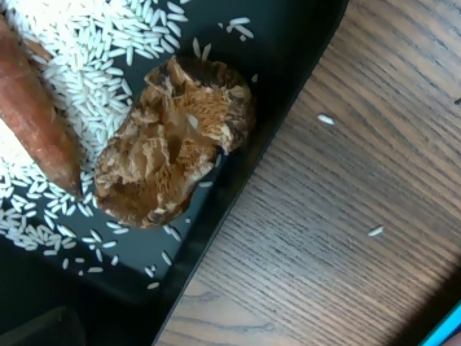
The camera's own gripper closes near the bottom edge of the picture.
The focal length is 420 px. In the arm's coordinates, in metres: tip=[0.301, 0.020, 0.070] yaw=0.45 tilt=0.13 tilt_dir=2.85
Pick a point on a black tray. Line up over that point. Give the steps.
Black tray: at (284, 66)
Where the gripper would land: (301, 196)
Offset right in the picture ~ -0.007 m
Offset up in the picture ~ 0.051 m
Picture right, in the arm's axes = (cos(yaw), sin(yaw)) = (cos(0.45), sin(0.45)) = (0.900, 0.435)
Picture up, in the arm's axes = (-sin(yaw), cos(yaw)) = (-0.435, 0.900)
Move = offset right * picture right + offset up * picture up = -0.007 * (0.900, 0.435) + 0.051 * (-0.435, 0.900) = (-0.028, 0.043) m
Goal = tip + move = (0.301, 0.020) + (-0.028, 0.043) = (0.273, 0.063) m
Length of the move = sqrt((-0.028)**2 + 0.043**2) = 0.051 m
Lined up before the move (within 0.02 m)? 0.051 >= 0.02, so no
